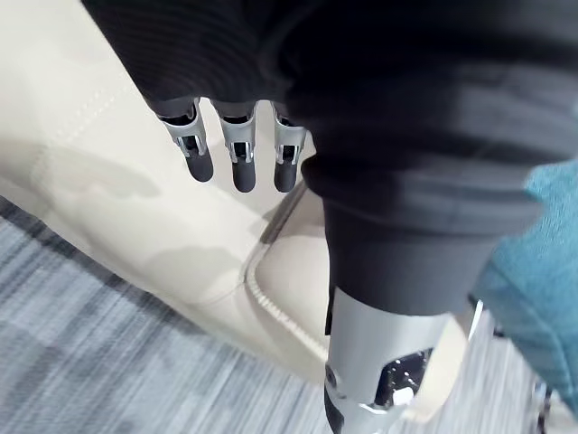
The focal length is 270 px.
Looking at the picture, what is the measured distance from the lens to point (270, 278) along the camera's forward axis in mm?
281

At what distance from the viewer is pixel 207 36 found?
0.059 m

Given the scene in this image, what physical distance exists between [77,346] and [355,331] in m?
0.642

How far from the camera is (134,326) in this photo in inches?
22.37

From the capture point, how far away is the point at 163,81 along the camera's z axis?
0.258 feet

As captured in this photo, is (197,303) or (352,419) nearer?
(352,419)

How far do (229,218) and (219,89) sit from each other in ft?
0.696

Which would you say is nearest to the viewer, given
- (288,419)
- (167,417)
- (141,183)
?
(141,183)

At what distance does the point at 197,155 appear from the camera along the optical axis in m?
0.146

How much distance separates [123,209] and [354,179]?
23.9 cm

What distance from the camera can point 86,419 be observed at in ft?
1.672

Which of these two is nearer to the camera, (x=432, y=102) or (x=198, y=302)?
(x=432, y=102)

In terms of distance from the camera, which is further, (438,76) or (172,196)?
(172,196)

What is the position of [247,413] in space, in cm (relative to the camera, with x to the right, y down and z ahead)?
(-13.1, 49.8, 72.5)

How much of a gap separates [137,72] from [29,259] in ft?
1.917

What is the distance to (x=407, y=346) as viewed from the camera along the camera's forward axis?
0.065 m

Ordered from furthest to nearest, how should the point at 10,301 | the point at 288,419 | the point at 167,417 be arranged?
the point at 288,419
the point at 167,417
the point at 10,301

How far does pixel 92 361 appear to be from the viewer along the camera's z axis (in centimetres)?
52.2

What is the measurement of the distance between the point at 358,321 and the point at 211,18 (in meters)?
0.073

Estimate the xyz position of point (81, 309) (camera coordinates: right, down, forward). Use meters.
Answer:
(-0.404, 0.159, 0.516)

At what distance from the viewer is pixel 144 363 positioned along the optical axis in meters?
0.577

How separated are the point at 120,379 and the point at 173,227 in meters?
0.487

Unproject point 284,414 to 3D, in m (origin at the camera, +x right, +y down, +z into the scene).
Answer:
(-0.036, 0.554, 0.804)
